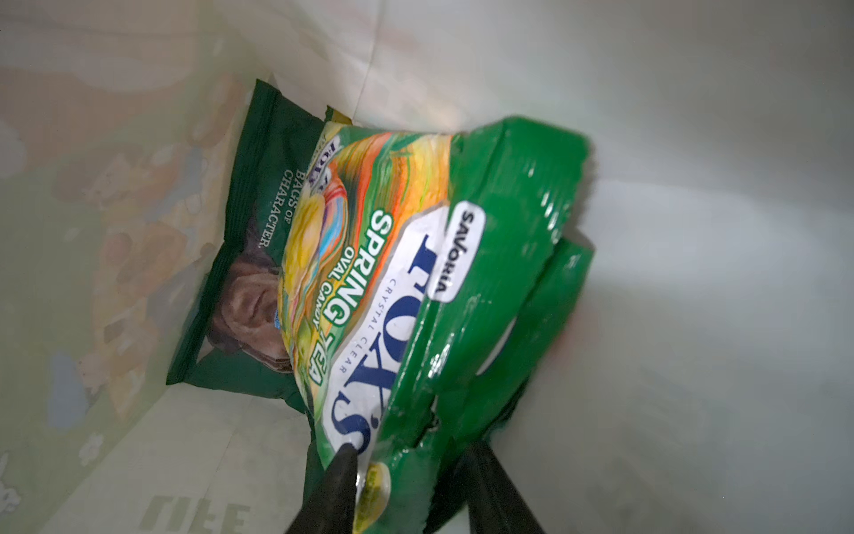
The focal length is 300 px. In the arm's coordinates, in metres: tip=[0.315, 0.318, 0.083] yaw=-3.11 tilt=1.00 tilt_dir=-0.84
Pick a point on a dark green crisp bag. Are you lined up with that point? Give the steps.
Dark green crisp bag: at (244, 258)
Where the gripper would land, going straight down: (417, 451)
Offset right in the image ≈ -0.133 m
Offset up in the image ≈ 0.084 m
Image right, in the arm's axes = (cos(yaw), sin(yaw)) = (cos(-3.11), sin(-3.11)) = (-1.000, -0.032)
Image up, in the arm's axes = (-sin(yaw), cos(yaw)) = (0.032, -1.000)
Move = offset right * image right + offset up * image up = -0.133 * (-1.000, -0.032) + 0.084 * (0.032, -1.000) = (0.136, -0.080) m
Target = tip + move = (0.315, 0.318) + (0.136, -0.080) = (0.451, 0.238) m
Distance to move = sqrt(0.136^2 + (-0.080)^2) = 0.158 m
Lined up (within 0.02 m)? 0.158 >= 0.02, so no
